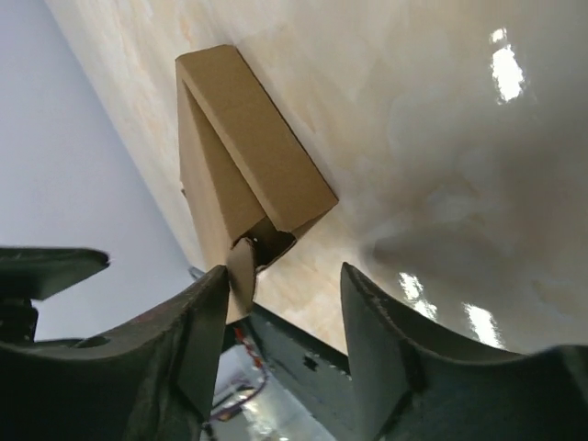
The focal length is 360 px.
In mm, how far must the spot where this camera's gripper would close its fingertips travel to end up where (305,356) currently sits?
178

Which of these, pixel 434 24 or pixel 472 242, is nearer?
pixel 434 24

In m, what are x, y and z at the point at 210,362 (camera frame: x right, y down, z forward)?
(-0.025, 0.042, 0.108)

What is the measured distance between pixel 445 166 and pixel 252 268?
6.9 cm

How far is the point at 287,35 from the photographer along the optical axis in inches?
4.72

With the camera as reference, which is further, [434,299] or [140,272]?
[140,272]

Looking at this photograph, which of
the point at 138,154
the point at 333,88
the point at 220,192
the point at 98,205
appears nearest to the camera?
the point at 333,88

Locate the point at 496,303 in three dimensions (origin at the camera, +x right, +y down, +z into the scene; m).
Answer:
(0.057, 0.023, 0.100)

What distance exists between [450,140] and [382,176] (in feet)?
0.10

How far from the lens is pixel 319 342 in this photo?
0.27m

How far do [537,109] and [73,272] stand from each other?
18.9 centimetres

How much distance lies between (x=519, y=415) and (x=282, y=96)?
127 mm

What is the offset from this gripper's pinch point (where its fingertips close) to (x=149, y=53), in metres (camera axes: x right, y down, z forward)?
(-0.103, -0.146, 0.115)

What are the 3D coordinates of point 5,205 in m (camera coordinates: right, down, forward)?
(-0.537, -0.034, 0.661)

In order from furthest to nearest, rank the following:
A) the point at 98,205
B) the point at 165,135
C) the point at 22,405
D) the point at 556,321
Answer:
the point at 98,205 > the point at 165,135 > the point at 556,321 > the point at 22,405

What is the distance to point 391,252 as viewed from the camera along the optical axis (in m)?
0.13

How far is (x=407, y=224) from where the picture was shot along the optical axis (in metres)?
0.12

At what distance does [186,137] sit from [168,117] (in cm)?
16.2

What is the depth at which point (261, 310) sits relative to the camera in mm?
383

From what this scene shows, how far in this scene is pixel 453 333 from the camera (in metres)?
0.08

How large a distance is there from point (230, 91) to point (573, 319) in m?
0.13

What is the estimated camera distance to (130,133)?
0.56 m

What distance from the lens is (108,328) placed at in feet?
2.42

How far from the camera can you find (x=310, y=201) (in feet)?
0.45

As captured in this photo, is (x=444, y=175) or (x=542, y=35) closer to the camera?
(x=542, y=35)

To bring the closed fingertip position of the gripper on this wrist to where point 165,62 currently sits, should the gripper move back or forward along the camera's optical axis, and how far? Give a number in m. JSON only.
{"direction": "forward", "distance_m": 0.092}

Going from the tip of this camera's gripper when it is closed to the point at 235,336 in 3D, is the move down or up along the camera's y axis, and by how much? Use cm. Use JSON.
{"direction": "down", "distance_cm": 14.1}
